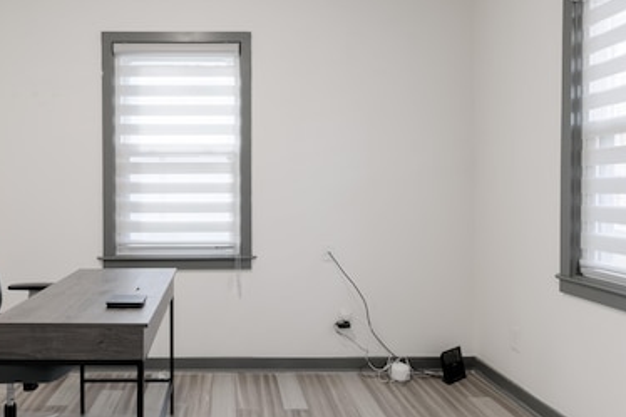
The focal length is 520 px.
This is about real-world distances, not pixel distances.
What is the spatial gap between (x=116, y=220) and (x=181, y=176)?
559 millimetres

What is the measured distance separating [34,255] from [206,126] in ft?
5.03

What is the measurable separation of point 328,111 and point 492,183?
3.93 ft

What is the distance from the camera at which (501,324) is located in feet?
12.0

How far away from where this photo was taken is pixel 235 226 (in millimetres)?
3674

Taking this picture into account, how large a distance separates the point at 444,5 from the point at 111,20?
2380 millimetres

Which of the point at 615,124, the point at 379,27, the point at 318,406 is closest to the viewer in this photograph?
the point at 615,124

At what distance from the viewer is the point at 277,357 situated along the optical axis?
12.3 ft

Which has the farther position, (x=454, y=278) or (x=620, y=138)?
(x=454, y=278)

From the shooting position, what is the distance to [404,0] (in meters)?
3.81

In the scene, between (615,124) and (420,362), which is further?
(420,362)

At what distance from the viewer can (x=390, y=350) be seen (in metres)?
3.88

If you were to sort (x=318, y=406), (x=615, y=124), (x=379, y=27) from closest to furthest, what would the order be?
(x=615, y=124)
(x=318, y=406)
(x=379, y=27)

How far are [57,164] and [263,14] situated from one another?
1.81m

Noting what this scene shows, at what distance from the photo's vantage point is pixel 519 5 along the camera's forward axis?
11.1 ft

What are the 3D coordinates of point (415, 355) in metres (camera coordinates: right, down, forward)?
(0.70, 1.04, 3.92)

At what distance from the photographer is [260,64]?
3634 millimetres

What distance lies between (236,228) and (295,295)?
2.08ft

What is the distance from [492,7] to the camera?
3.67 meters

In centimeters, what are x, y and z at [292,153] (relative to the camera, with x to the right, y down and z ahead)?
(-17, -40, 371)

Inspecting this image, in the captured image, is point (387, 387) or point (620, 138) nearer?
point (620, 138)

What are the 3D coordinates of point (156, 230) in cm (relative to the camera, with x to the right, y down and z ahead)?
(-113, 16, 359)

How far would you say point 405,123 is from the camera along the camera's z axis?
3858 mm
